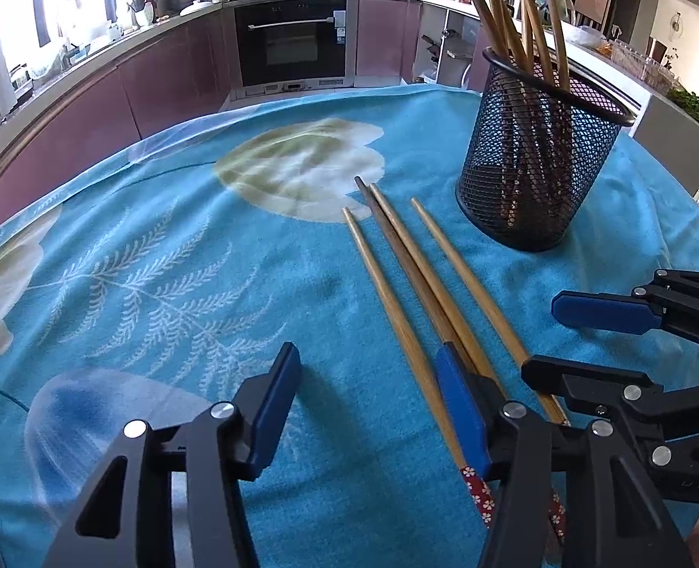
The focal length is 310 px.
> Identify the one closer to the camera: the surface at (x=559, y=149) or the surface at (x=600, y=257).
The surface at (x=559, y=149)
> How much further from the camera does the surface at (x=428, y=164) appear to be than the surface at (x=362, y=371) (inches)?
Roughly 3.3 inches
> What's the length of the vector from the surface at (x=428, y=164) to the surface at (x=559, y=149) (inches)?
Roughly 4.2 inches
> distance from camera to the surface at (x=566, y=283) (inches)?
Roughly 5.9 inches
